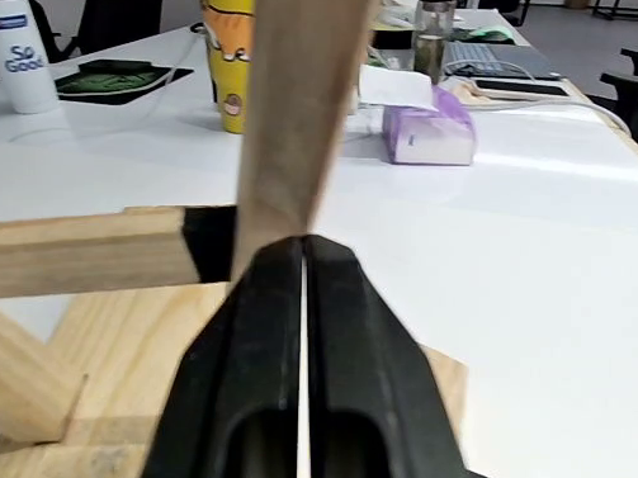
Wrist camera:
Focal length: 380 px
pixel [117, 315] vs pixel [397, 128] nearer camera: pixel [117, 315]
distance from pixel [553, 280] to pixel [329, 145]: 0.291 m
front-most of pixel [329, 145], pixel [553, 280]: pixel [329, 145]
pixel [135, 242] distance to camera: 0.109 m
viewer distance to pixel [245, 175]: 0.099 m
